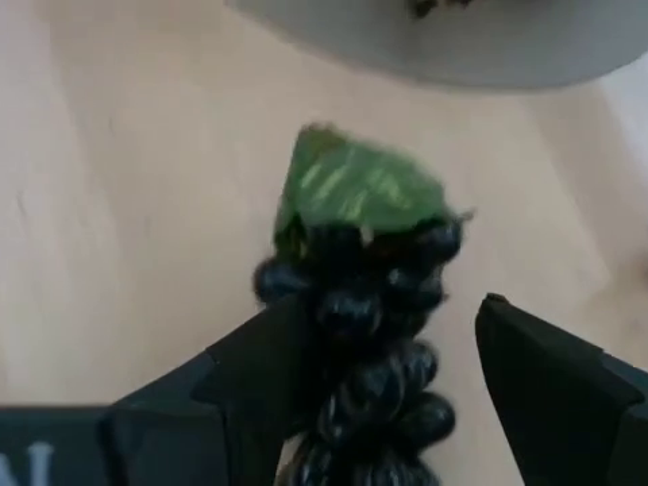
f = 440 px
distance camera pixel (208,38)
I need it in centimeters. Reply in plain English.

The z-distance from the camera to pixel (208,38) is 19.5 centimeters.

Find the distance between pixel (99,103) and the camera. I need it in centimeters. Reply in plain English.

The range from the camera to pixel (99,103) is 18.1 centimeters.

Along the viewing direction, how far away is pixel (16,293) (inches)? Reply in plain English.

The distance between the lens and pixel (16,293) is 6.3 inches.

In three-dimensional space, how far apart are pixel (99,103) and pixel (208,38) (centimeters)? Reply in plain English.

The segment joining pixel (99,103) and pixel (208,38) has a length of 5.4 centimeters.

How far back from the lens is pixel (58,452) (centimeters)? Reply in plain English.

In camera coordinates, pixel (58,452) has a depth of 3.5 centimeters.

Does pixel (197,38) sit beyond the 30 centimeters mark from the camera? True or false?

false

